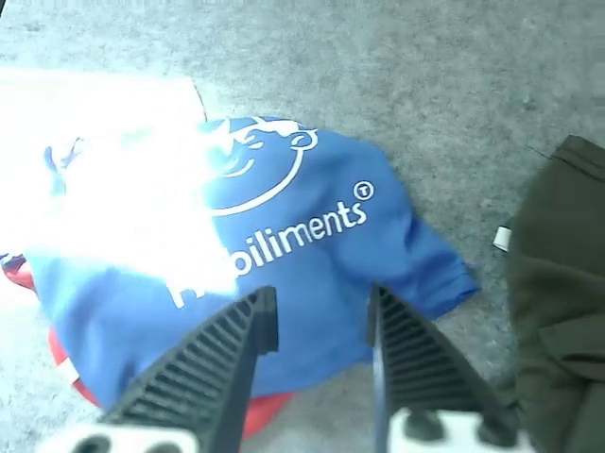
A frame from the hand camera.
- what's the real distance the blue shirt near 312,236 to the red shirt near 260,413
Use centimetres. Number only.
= 12
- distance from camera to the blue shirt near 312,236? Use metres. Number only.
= 0.26
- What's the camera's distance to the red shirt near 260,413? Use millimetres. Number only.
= 283
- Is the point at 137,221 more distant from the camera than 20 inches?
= No
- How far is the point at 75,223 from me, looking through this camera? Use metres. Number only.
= 0.26
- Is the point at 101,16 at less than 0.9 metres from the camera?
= Yes
